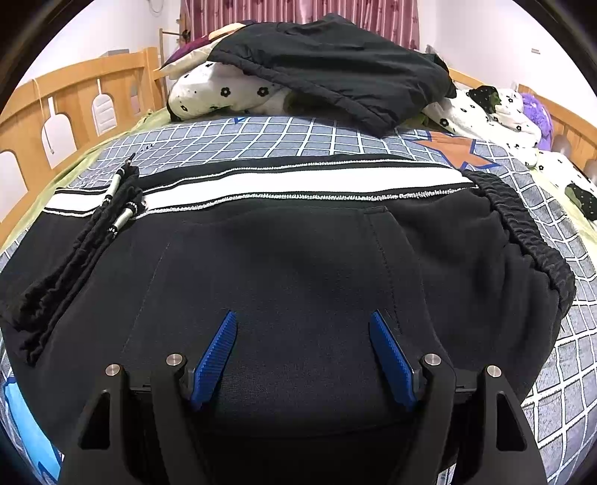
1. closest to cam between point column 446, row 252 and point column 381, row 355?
point column 381, row 355
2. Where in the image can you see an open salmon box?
Not visible.
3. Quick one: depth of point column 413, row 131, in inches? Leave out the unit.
15.3
